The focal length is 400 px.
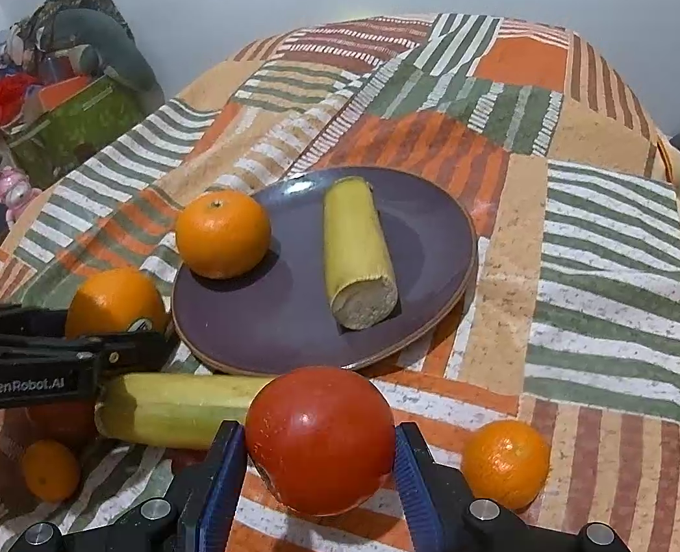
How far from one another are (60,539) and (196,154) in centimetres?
44.1

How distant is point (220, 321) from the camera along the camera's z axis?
233mm

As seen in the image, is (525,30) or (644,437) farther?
(525,30)

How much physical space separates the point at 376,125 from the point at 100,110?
140.7 cm

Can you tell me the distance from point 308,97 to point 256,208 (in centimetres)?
28.7

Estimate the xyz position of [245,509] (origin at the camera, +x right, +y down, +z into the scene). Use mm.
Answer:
(-40, 98, 146)

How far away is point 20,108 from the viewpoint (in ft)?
3.670

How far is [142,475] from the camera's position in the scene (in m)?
0.164

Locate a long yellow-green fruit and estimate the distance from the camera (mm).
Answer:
(178, 410), 154 mm

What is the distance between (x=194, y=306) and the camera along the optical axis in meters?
0.242

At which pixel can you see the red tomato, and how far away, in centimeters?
(321, 439), 9.9 centimeters

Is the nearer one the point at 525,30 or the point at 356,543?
the point at 356,543

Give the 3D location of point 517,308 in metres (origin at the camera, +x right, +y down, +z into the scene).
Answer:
(0.098, 0.015, 0.206)

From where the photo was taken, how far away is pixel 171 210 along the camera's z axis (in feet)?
1.174

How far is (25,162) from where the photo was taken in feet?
4.087

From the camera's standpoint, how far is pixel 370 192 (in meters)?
0.262

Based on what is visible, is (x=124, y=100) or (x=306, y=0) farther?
(x=124, y=100)

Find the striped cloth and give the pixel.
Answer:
[620,270]

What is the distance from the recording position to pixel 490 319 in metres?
0.208

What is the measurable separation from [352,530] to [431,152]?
0.313 metres

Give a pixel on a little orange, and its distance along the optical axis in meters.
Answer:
[506, 462], 0.127 meters
